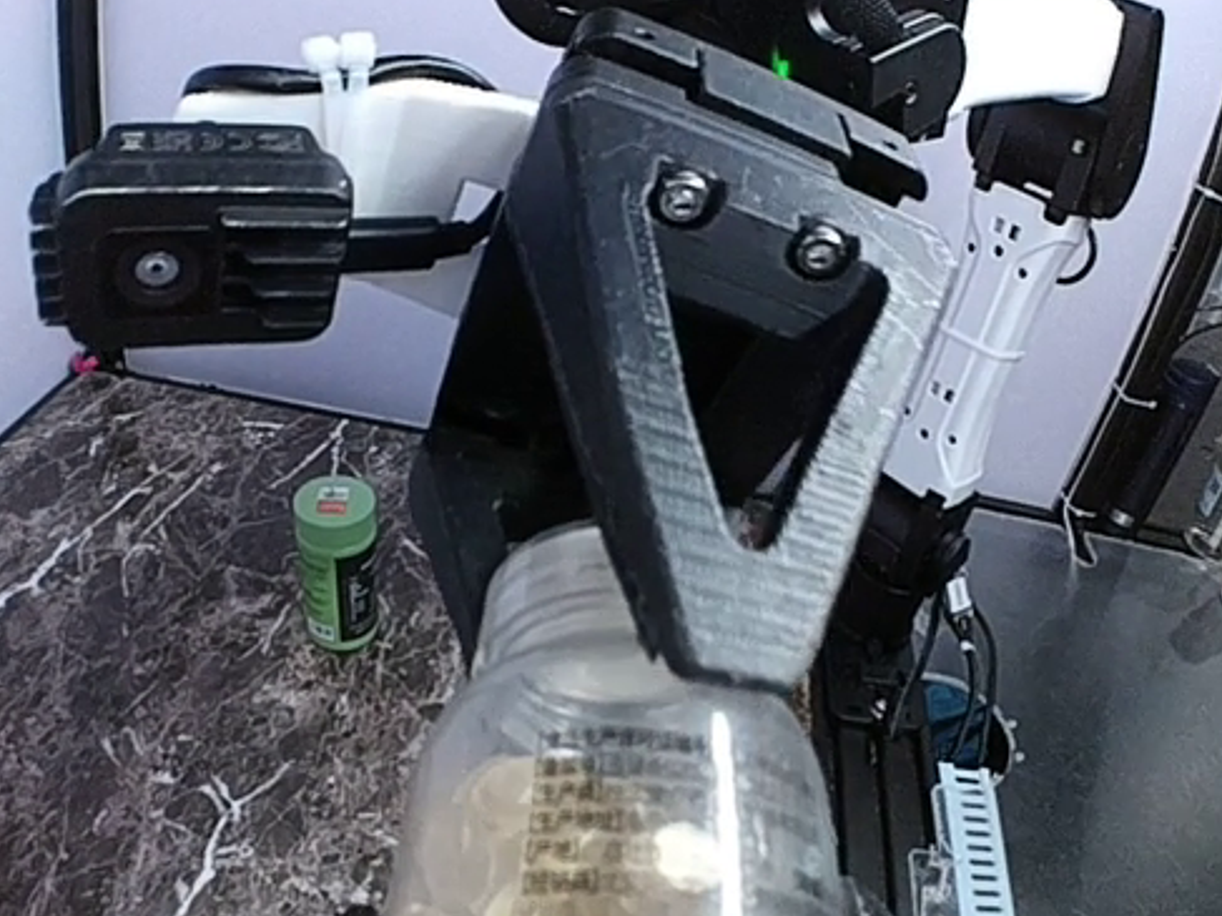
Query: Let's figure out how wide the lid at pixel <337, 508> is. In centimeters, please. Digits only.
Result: 4.7
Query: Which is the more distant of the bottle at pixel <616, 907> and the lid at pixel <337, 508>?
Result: lid
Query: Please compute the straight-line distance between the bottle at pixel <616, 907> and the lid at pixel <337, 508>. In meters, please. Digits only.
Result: 0.446
